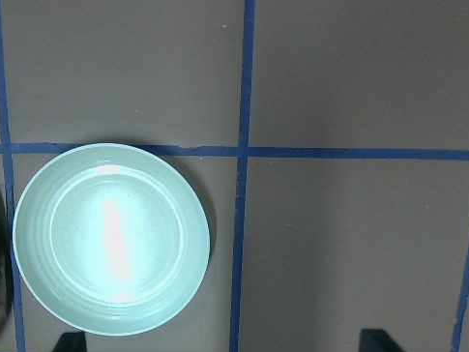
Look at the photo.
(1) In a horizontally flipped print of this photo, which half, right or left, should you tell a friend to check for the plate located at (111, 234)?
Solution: right
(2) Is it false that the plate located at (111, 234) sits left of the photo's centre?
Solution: no
